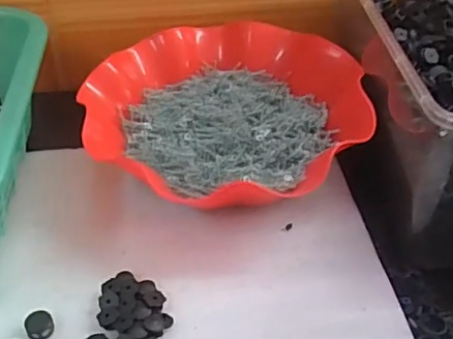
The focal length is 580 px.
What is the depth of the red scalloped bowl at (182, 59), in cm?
48.3
